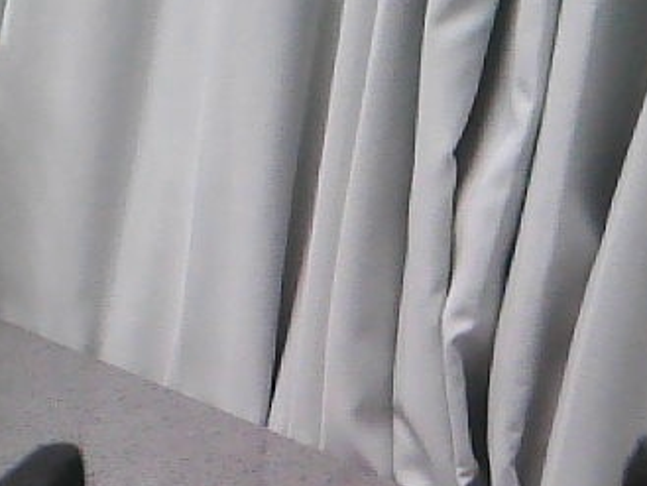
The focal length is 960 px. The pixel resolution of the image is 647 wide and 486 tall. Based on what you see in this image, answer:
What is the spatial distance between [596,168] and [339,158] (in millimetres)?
191

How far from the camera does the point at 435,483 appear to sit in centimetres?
71.1

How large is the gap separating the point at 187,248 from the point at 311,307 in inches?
5.16

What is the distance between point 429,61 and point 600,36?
119 mm

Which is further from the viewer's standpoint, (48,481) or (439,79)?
(439,79)

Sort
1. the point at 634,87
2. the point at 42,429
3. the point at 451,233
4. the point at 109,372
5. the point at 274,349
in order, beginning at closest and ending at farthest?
the point at 634,87 < the point at 451,233 < the point at 42,429 < the point at 274,349 < the point at 109,372

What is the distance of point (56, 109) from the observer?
2.866ft

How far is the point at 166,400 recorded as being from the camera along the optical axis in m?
0.811

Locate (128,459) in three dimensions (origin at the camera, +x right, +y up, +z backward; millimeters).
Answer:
(-139, -155, -700)

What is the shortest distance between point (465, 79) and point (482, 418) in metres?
0.239

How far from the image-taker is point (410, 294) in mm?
695

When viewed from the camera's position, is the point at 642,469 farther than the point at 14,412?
No

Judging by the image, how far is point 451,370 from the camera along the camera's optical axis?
668 millimetres

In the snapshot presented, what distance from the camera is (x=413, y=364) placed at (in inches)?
27.67

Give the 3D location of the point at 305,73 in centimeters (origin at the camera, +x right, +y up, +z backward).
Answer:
(-1.4, 13.5, -76.8)

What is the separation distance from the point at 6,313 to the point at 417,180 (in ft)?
1.533

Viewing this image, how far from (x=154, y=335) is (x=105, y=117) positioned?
19.8cm

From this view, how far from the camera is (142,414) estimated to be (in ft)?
2.548

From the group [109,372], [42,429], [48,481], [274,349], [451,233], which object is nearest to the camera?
[48,481]

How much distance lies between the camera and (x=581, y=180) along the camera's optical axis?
2.046 feet

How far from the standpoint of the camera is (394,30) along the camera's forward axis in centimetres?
67.8

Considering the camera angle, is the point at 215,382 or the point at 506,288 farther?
the point at 215,382

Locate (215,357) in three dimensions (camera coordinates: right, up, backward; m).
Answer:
(-0.090, -0.096, -0.812)
